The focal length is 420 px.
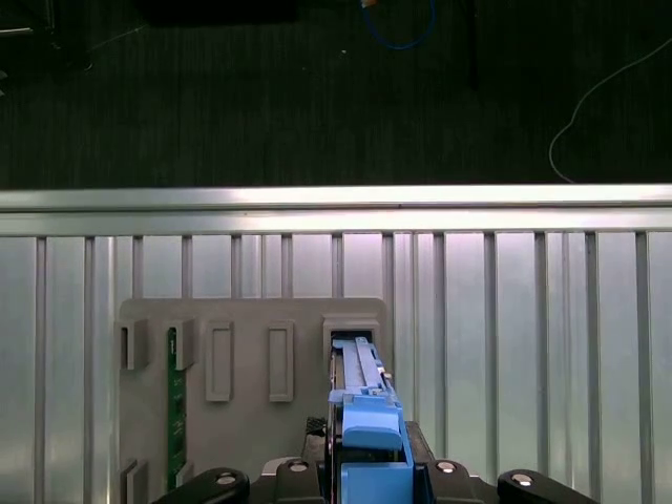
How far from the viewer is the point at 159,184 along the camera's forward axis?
113.6cm

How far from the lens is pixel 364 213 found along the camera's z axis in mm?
325

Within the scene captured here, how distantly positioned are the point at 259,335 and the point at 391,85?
98.6cm

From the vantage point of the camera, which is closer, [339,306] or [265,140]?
[339,306]

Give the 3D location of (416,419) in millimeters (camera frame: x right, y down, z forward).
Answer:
(63, 127, 324)

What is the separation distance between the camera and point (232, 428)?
1.024ft

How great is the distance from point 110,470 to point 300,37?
1113 mm

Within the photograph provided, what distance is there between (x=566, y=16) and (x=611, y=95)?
249mm

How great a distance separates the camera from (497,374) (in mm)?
324

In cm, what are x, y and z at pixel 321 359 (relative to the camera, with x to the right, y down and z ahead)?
(-1.1, 7.7, 31.3)

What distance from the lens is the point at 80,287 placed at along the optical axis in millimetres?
326

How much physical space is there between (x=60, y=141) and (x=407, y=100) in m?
0.965

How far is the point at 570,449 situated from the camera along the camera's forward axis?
1.060 feet

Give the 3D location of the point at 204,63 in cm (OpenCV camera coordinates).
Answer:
(-36.2, -53.1, 112.9)

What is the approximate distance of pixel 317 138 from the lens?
1124 millimetres

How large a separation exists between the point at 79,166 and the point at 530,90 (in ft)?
4.124

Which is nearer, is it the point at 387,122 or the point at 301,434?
the point at 301,434

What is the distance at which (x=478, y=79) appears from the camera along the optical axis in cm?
112.0

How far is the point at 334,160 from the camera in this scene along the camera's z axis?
1.124 meters

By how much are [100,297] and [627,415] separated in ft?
1.397

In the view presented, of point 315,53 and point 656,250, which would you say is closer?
point 656,250
